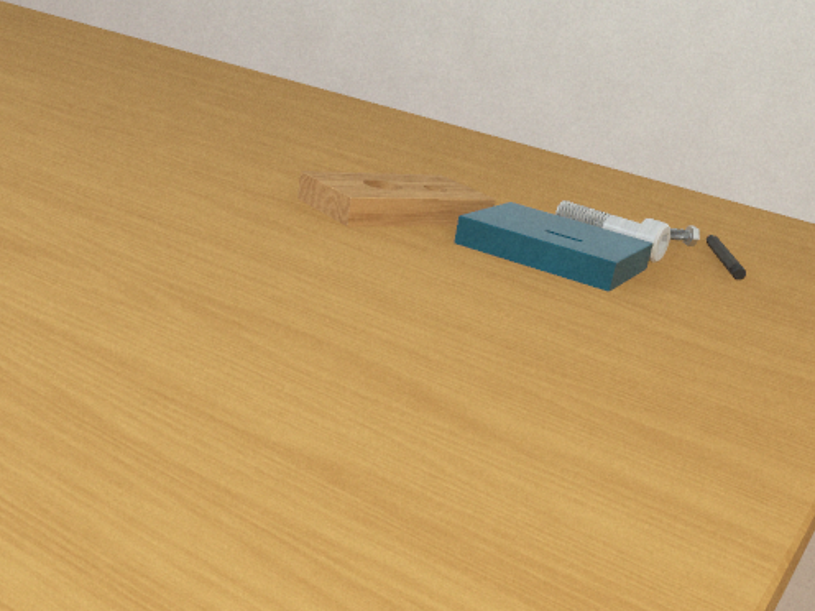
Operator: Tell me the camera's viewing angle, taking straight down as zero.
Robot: About 71 deg
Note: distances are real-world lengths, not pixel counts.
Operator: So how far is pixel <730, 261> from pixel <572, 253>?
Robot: About 0.137 meters
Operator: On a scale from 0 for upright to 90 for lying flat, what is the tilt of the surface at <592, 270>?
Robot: About 0 deg
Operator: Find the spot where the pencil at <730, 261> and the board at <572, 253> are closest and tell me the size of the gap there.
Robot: About 0.057 meters
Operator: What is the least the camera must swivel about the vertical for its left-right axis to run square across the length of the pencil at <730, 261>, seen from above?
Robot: About 3 deg
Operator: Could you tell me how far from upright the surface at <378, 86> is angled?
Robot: About 0 deg
